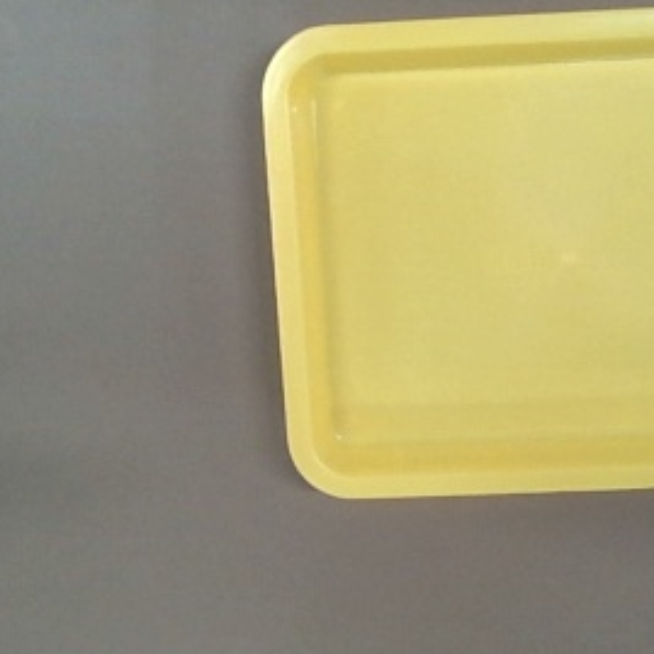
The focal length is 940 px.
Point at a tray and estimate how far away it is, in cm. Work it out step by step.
Pixel: (579, 241)
Edge pixels: (575, 12), (598, 488)
Size in the image = sqrt((598 - 575)^2 + (488 - 12)^2) = 477 px
Real size: about 26.4 cm
Depth = focal length * real size / size in the image = 940 * 26.4 / 477 = 52.0 cm
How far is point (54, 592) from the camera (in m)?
0.60
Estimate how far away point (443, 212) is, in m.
0.54
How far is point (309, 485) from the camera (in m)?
0.58
